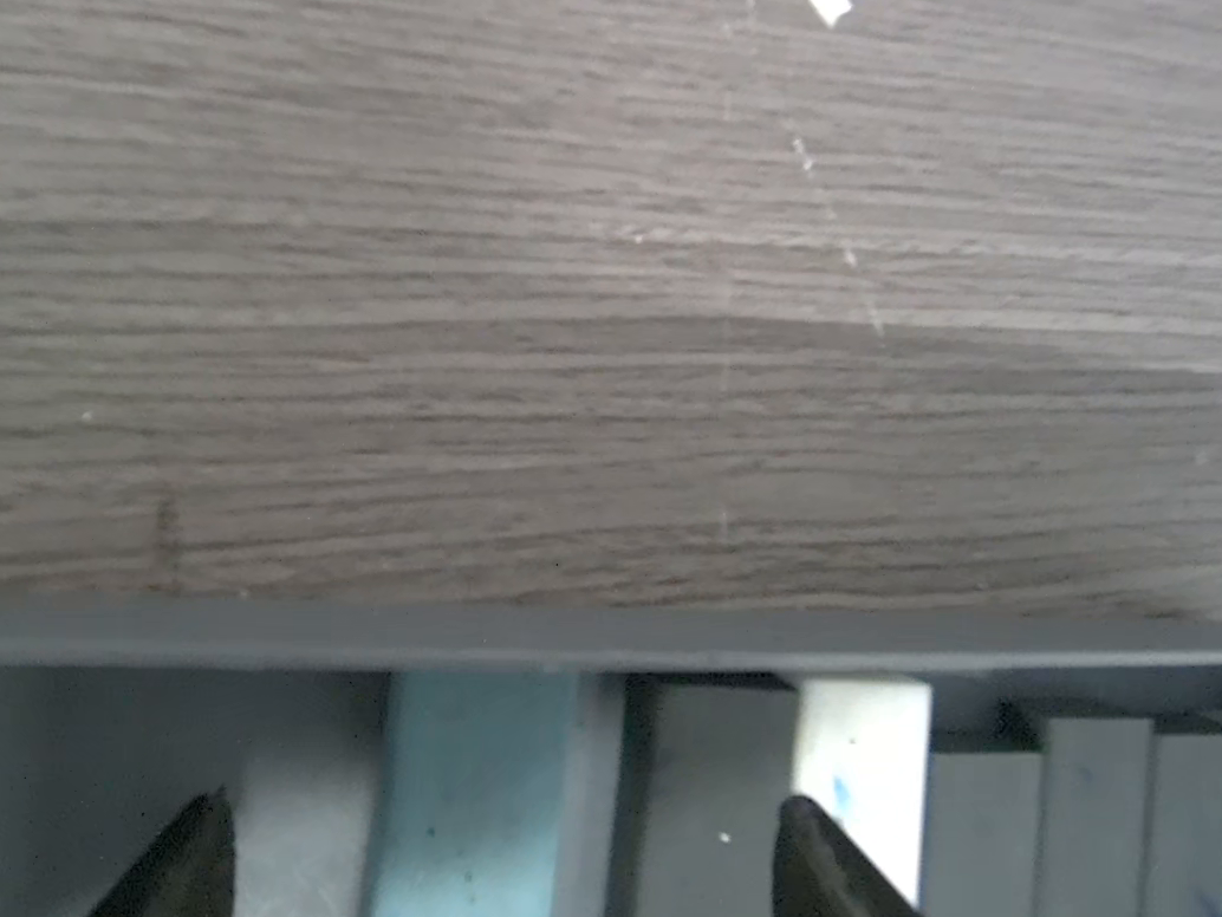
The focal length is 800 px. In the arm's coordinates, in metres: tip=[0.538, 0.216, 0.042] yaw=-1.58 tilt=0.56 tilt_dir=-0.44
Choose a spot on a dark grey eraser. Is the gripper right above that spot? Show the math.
Dark grey eraser: pixel (695, 857)
Spot straight below the gripper: (497, 777)
Offset right in the image ≈ 0.031 m
Offset up in the image ≈ -0.014 m
Image right, in the arm's axes = (cos(yaw), sin(yaw)) = (cos(-1.58), sin(-1.58)) = (-0.009, -1.000)
Image up, in the arm's axes = (-sin(yaw), cos(yaw)) = (1.000, -0.009)
Move = offset right × image right + offset up × image up = 0.031 × (-0.009, -1.000) + (-0.014) × (1.000, -0.009) = (-0.014, -0.031) m
Goal = tip + move = (0.538, 0.216) + (-0.014, -0.031) = (0.524, 0.185) m
Length of the move = √((-0.014)² + (-0.031)²) = 0.034 m
Lined up (within 0.02 m)? 0.034 ≥ 0.02, so no
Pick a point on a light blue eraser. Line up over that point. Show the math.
Light blue eraser: pixel (467, 845)
Spot straight below the gripper: (497, 777)
Offset right in the image ≈ -0.004 m
Offset up in the image ≈ -0.008 m
Image right, in the arm's axes = (cos(yaw), sin(yaw)) = (cos(-1.58), sin(-1.58)) = (-0.009, -1.000)
Image up, in the arm's axes = (-sin(yaw), cos(yaw)) = (1.000, -0.009)
Move = offset right × image right + offset up × image up = -0.004 × (-0.009, -1.000) + (-0.008) × (1.000, -0.009) = (-0.008, 0.004) m
Goal = tip + move = (0.538, 0.216) + (-0.008, 0.004) = (0.530, 0.220) m
Length of the move = √((-0.008)² + 0.004²) = 0.009 m
Lined up already (within 0.02 m)? 0.009 < 0.02, so yes
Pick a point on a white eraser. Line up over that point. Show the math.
White eraser: pixel (865, 760)
Spot straight below the gripper: (497, 777)
Offset right in the image ≈ 0.058 m
Offset up in the image ≈ -0.002 m
Image right, in the arm's axes = (cos(yaw), sin(yaw)) = (cos(-1.58), sin(-1.58)) = (-0.009, -1.000)
Image up, in the arm's axes = (-sin(yaw), cos(yaw)) = (1.000, -0.009)
Move = offset right × image right + offset up × image up = 0.058 × (-0.009, -1.000) + (-0.002) × (1.000, -0.009) = (-0.003, -0.058) m
Goal = tip + move = (0.538, 0.216) + (-0.003, -0.058) = (0.535, 0.158) m
Length of the move = √((-0.003)² + (-0.058)²) = 0.058 m
Lined up already (within 0.02 m)? 0.058 ≥ 0.02, so no
